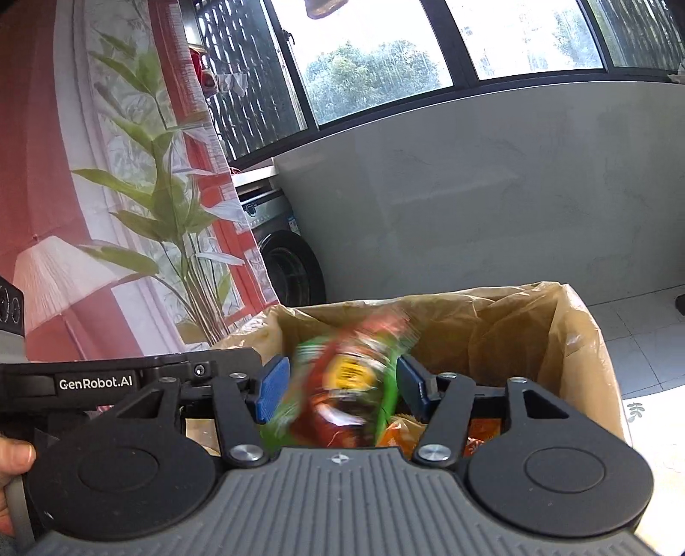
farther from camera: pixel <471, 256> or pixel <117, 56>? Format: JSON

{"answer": "pixel <471, 256>"}

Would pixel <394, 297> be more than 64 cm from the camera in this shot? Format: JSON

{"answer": true}

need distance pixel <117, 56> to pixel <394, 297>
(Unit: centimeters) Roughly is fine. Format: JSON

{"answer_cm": 139}

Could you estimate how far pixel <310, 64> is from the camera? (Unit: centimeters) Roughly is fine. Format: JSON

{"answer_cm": 125}

